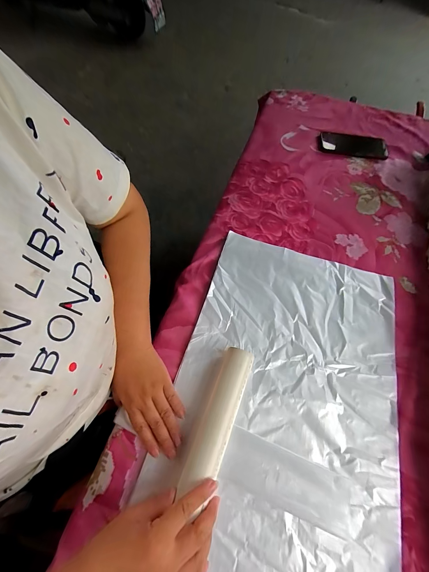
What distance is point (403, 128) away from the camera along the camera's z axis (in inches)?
25.26

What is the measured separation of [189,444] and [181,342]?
13.7 cm

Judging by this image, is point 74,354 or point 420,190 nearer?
point 74,354

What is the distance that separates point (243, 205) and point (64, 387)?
1.448 feet

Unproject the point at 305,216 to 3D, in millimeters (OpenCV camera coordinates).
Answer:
(190, -145, 515)

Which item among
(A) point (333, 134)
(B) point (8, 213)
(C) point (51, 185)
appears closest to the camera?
(B) point (8, 213)

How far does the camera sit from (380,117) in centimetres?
65.4

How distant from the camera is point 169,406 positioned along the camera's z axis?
33.1 cm

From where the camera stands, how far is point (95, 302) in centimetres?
25.1

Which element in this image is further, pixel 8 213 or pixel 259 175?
pixel 259 175

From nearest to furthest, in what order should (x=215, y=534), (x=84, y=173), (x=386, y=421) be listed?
(x=84, y=173) → (x=215, y=534) → (x=386, y=421)

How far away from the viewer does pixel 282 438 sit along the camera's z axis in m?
0.326

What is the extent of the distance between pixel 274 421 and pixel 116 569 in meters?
0.215

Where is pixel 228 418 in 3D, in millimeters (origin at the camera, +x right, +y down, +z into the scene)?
(18, 166, 310)

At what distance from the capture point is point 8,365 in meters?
0.190

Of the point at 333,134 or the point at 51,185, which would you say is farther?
the point at 333,134

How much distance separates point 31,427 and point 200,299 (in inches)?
10.55

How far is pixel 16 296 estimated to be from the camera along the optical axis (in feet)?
0.624

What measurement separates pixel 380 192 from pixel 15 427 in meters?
0.703

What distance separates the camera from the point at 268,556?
0.908 feet

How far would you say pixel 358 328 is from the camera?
0.402 meters

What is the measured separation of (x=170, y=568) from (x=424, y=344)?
450mm

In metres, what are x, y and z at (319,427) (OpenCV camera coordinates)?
(0.142, 0.191, 0.335)
